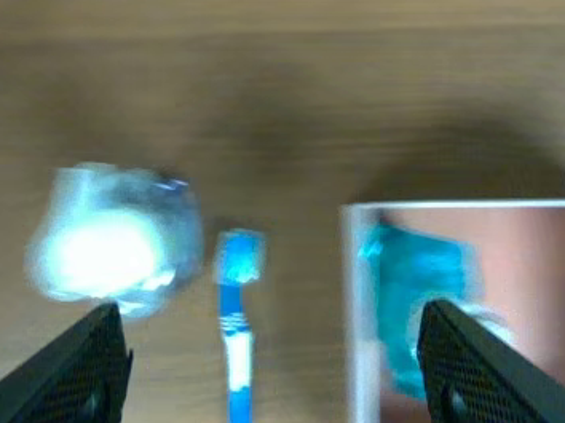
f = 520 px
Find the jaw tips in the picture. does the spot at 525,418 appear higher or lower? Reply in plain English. The spot at 525,418 is lower in the picture.
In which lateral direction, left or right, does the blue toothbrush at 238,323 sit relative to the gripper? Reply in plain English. From the hand's current position, the blue toothbrush at 238,323 is to the left.
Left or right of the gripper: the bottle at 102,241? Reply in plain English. Aligning the TCP with the bottle at 102,241 requires a shift to the left.
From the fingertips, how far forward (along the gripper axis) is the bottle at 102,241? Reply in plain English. The forward distance from the fingertips along the gripper's pointing direction to the bottle at 102,241 is 12.7 centimetres.
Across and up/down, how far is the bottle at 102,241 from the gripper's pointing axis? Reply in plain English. To center the bottle at 102,241 on the tool axis, the gripper moves 8.2 centimetres to the left and 7.5 centimetres down.
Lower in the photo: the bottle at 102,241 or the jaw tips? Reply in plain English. The jaw tips are lower in the photo.
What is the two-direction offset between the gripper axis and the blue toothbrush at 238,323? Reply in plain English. To line the gripper up with the blue toothbrush at 238,323 in its own frame, it should move 2.9 centimetres to the left and 20.5 centimetres down.
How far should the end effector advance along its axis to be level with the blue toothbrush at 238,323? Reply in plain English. Ignoring sideways offset, the blue toothbrush at 238,323 is ahead of the fingertips along the approach axis by 20.6 centimetres.
